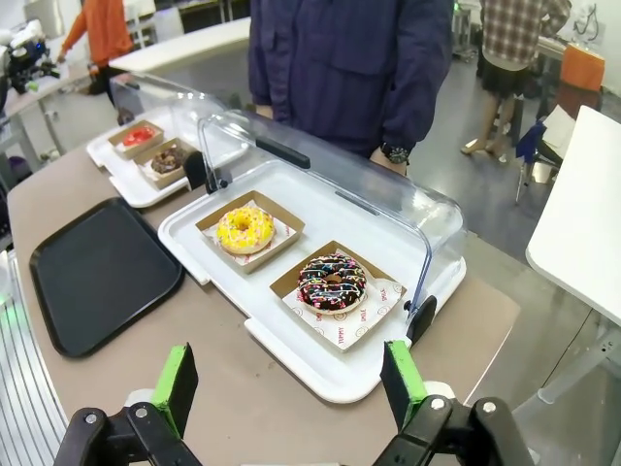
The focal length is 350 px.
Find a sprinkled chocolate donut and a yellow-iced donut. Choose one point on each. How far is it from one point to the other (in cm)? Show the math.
Sprinkled chocolate donut: at (333, 281), depth ≈ 48.7 cm
Yellow-iced donut: at (246, 230), depth ≈ 55.7 cm
Gap across the image ≈ 15.2 cm
Depth gap = 55.7 - 48.7 = 7.0 cm
Total distance = √(gap across the image² + depth gap²) = √(15.2² + 7.0²) = 16.7 cm
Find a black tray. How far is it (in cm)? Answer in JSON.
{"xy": [104, 271], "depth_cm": 55.2}
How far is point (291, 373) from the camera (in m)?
0.421
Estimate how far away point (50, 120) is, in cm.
203.6
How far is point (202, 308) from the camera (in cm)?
49.6
